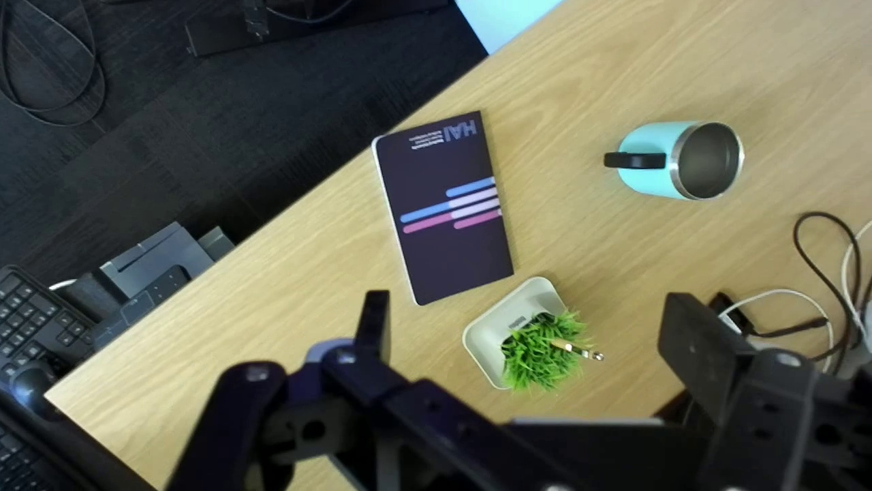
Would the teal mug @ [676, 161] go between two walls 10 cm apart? yes
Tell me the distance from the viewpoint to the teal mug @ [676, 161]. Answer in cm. 55.4 cm
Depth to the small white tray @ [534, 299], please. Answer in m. 0.663 m
